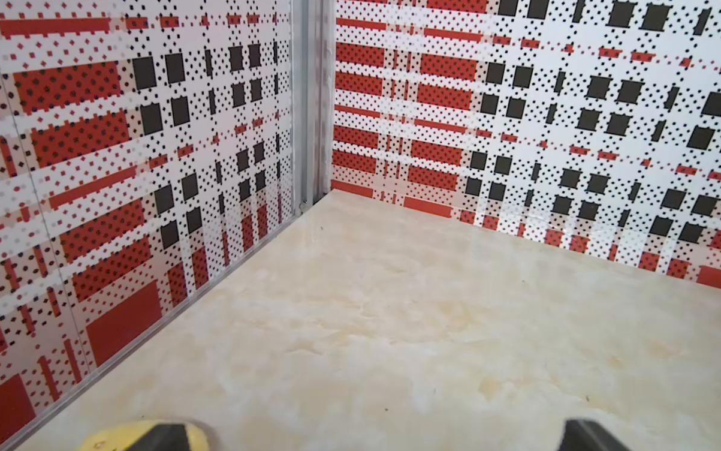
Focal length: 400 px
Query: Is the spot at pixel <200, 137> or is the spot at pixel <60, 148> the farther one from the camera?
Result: The spot at pixel <200, 137>.
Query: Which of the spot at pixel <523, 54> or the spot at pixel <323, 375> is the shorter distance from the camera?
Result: The spot at pixel <323, 375>.
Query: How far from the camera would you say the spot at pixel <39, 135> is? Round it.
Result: About 10 inches.
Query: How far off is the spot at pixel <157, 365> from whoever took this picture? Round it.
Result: About 12 inches.
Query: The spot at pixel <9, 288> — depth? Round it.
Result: About 11 inches.
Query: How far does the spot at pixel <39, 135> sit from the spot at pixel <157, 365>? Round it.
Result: About 6 inches.
